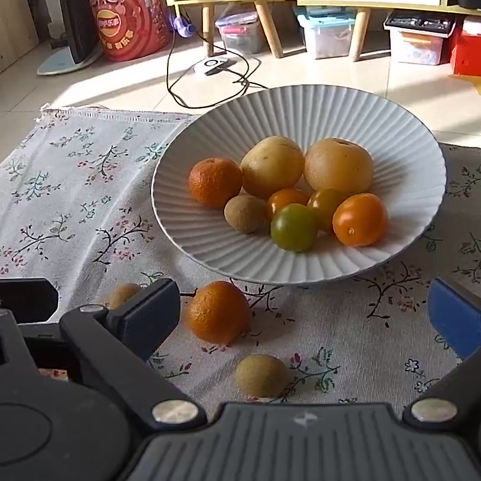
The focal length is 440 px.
is the white ribbed plate located at <306, 114> farther from the camera than the orange tomato located at <361, 218> or closer? one word please
Answer:
farther
What vertical direction in the picture is the green tomato located at <293, 226> from the white ribbed plate located at <306, 114>, up or down?
Answer:
down
Toward the orange tomato located at <361, 218>, does the white ribbed plate located at <306, 114> need to move up or down in the image?
Answer:
down
Is the orange tomato located at <361, 218> less broad than 7 centimeters? Return a boolean.
Answer:
true
From this view, does the green tomato located at <293, 226> appear narrower than 4 centimeters? Return a boolean.
Answer:
true
